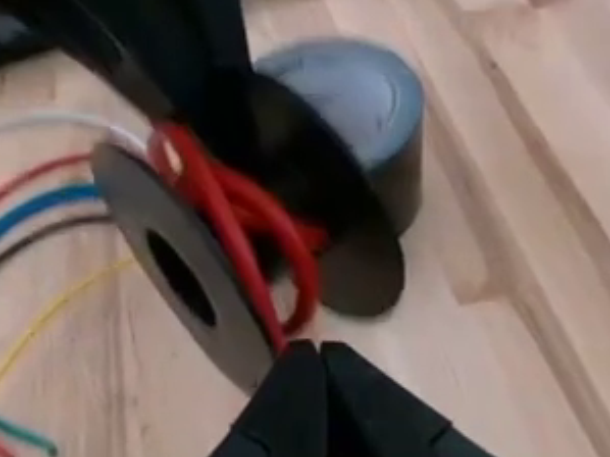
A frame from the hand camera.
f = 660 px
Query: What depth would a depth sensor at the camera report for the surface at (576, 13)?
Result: 47 cm
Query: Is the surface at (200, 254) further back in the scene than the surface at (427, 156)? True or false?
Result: False
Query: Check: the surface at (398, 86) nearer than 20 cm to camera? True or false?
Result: False
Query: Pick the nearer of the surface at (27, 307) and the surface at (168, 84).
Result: The surface at (168, 84)
